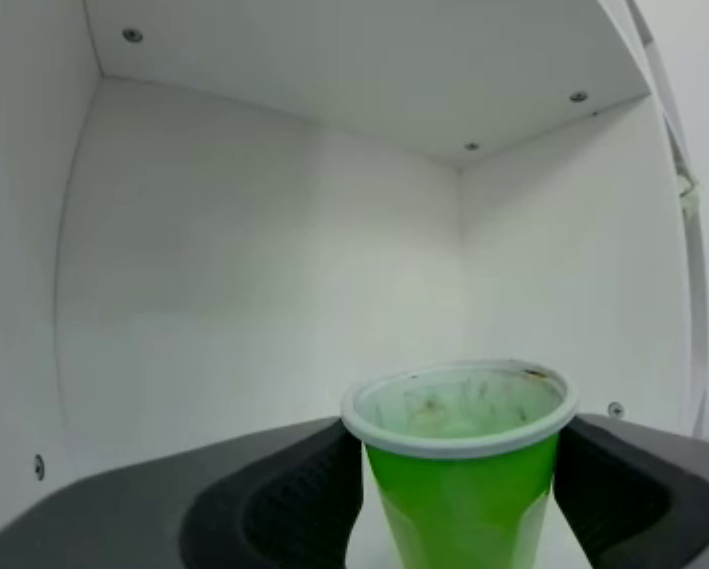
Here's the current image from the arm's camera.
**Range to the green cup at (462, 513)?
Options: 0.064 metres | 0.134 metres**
0.064 metres

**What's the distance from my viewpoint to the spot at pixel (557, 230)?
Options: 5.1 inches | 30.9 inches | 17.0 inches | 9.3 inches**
9.3 inches

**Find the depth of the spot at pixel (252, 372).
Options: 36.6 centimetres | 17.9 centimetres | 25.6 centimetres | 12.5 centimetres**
25.6 centimetres

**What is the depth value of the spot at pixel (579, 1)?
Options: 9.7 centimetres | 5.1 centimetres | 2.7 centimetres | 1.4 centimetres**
9.7 centimetres

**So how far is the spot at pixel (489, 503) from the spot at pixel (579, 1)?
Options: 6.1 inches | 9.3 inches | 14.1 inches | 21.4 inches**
9.3 inches

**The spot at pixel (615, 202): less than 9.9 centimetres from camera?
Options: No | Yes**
No

